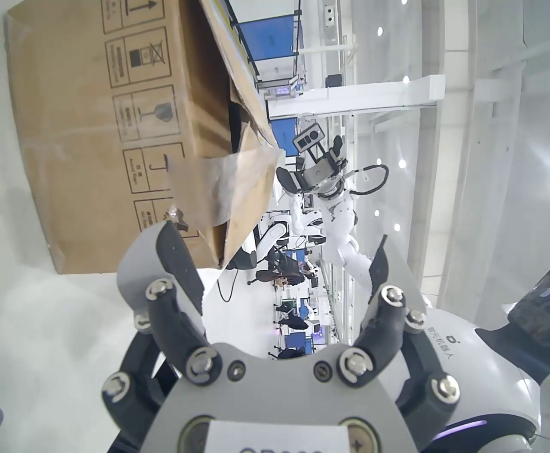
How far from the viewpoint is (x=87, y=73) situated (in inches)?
5.33

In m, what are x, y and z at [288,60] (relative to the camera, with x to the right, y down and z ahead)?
(0.168, -3.565, 4.249)

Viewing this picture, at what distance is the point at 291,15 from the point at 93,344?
4.263 meters

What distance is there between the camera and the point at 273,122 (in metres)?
6.677

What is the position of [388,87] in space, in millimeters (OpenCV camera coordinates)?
(3143, -4104, 5809)

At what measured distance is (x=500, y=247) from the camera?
5.131 m

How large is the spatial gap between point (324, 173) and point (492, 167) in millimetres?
7837

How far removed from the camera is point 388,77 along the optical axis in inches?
246.80

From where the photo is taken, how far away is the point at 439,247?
21.824 ft

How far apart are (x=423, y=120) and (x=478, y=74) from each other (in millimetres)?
1781

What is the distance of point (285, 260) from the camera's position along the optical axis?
10.772ft

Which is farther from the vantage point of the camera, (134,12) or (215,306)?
(215,306)

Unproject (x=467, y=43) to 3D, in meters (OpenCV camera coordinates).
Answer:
(5.136, -5.082, 4.909)

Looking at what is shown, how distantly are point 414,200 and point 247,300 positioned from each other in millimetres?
6859

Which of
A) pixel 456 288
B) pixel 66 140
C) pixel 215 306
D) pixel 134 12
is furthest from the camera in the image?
pixel 456 288

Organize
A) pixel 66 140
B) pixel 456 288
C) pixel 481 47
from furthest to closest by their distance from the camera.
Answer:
pixel 456 288
pixel 481 47
pixel 66 140

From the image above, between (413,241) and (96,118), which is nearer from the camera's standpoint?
(96,118)

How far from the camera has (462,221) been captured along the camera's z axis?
627.5 centimetres

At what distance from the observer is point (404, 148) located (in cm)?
685.7

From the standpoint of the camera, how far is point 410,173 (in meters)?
6.984

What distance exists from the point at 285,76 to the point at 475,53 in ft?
17.107

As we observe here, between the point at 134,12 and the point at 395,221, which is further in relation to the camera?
the point at 395,221

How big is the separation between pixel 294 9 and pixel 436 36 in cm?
534.9
